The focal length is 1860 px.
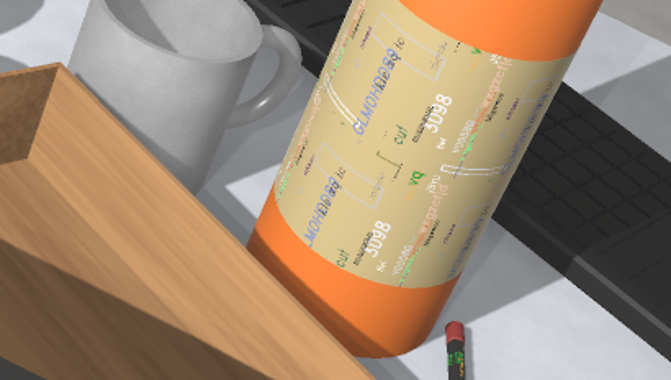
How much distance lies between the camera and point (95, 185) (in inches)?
30.03

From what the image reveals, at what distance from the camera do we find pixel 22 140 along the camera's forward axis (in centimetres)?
77.9

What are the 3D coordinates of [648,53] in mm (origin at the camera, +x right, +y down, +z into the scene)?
(185, -81, 1090)

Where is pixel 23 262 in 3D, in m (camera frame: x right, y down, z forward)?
(-0.123, 0.029, 0.737)

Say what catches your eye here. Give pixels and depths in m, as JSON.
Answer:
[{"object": "mug", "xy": [169, 84], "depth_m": 0.759}]

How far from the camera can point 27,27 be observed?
875 millimetres

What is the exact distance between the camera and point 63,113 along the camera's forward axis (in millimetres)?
768

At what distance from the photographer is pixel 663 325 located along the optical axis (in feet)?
2.773

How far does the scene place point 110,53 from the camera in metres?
0.761

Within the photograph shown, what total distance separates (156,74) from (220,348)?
115 mm

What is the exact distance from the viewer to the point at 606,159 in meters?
0.940

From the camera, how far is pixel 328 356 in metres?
0.690

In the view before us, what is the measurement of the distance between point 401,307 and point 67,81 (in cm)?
16.5
